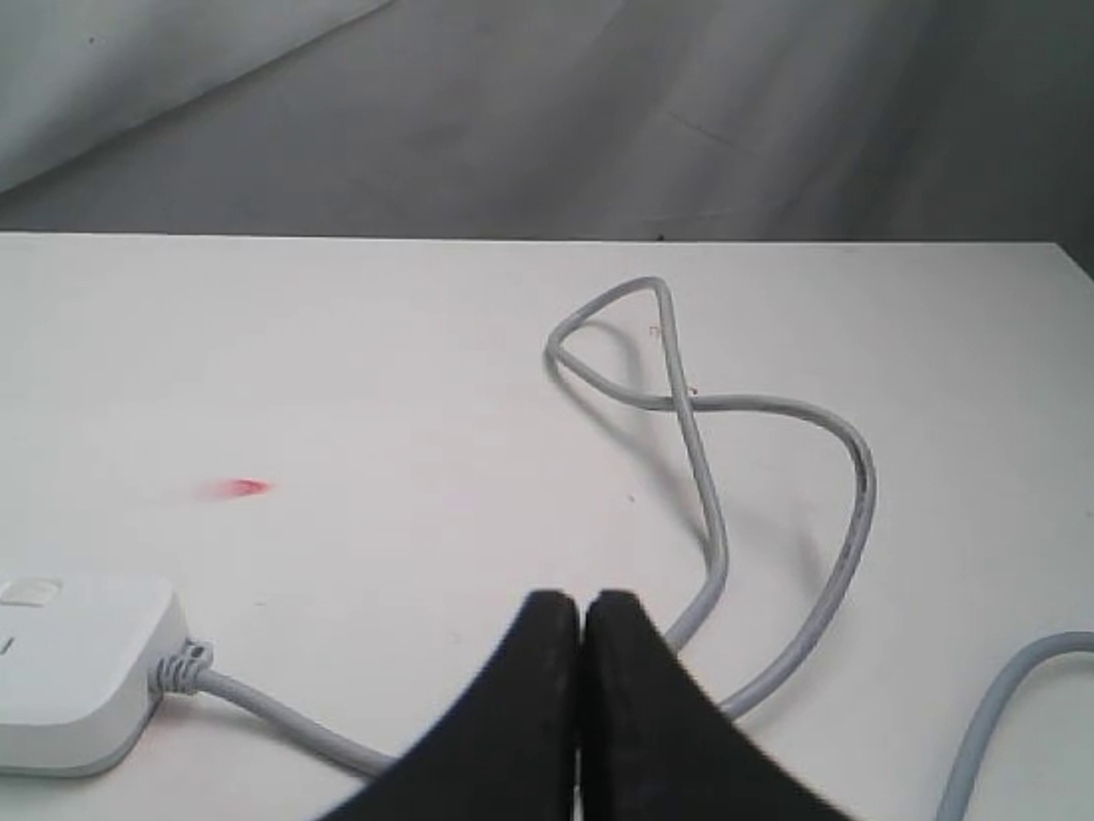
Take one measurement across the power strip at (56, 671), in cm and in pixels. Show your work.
True size ~ 6.8 cm
Edge pixels: (50, 773), (62, 576)
Size in pixels = sqrt((62 - 50)**2 + (773 - 576)**2) = 197 px
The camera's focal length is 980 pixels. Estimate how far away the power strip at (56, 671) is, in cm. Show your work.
Depth = focal length * true size / size in pixels = 980 * 6.8 / 197 = 33.8 cm
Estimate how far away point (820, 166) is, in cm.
92.5
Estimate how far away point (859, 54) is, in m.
0.872
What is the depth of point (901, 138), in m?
0.911
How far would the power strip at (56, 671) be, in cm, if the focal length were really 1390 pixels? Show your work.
Depth = focal length * true size / size in pixels = 1390 * 6.8 / 197 = 48.0 cm
